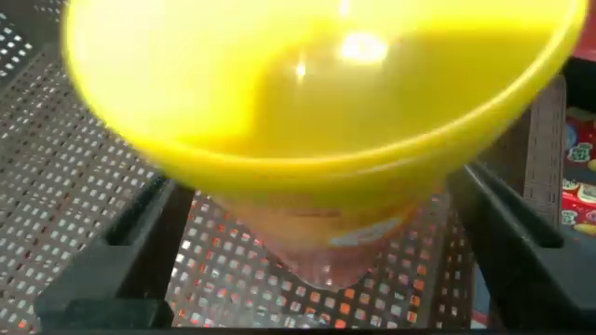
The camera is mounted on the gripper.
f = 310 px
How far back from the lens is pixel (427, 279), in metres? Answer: Approx. 0.203 metres
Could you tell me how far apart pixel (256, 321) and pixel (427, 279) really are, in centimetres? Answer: Approx. 11.9 centimetres
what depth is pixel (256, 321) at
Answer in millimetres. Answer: Approx. 205 millimetres
